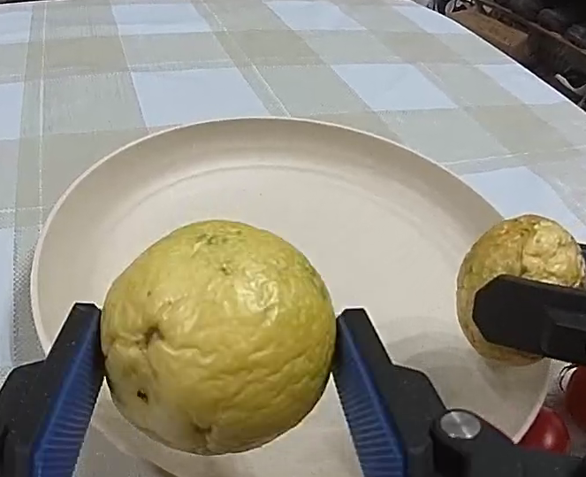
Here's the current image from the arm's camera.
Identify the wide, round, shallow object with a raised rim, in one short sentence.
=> It is a plate.
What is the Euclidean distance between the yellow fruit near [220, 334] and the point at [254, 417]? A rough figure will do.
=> About 18 mm apart.
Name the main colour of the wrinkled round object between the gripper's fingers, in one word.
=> Yellow
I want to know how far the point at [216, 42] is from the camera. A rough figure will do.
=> The camera is 471 mm from the point at [216, 42].
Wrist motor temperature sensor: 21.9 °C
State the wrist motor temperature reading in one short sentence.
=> The wrist motor temperature is 21.9 °C.
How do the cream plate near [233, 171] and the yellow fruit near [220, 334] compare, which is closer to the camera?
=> Going with the yellow fruit.
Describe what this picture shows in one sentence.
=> A gripper with black and blue fingers is at a wrinkled yellow fruit over a cream plate on a checked tablecloth, with another round tan-yellow item and some red items to the right.
